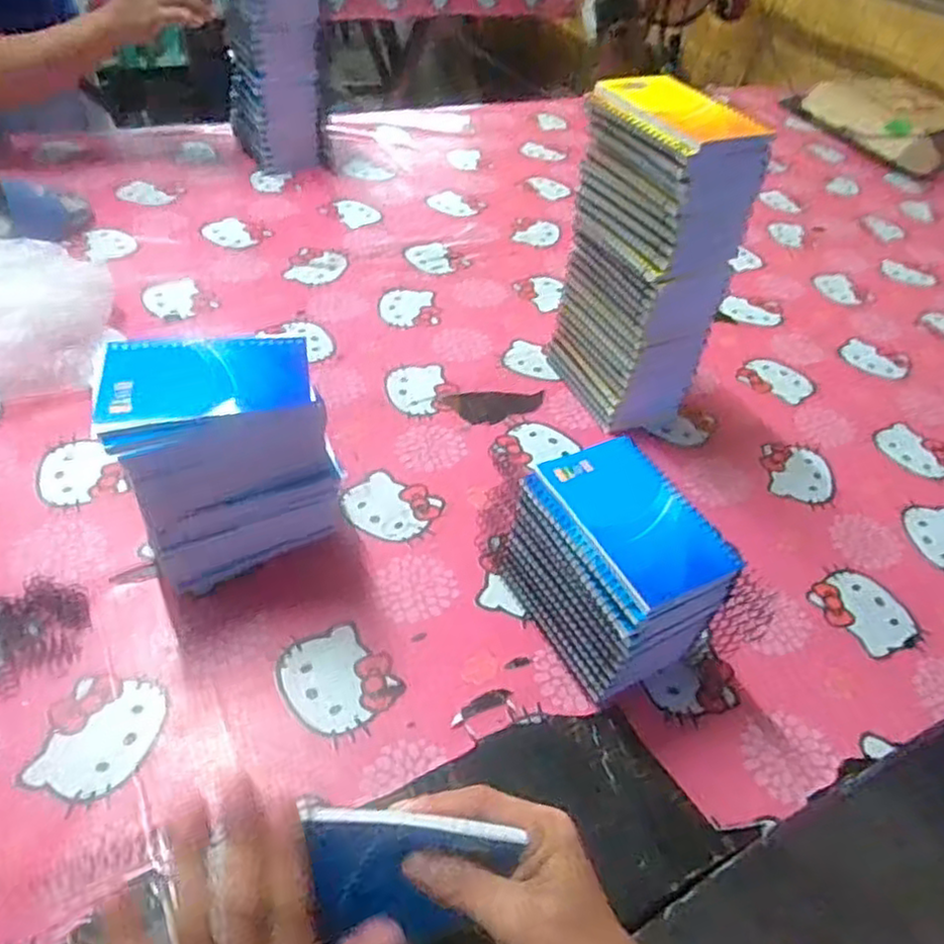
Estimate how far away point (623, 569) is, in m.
0.475
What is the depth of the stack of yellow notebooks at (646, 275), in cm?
68.1
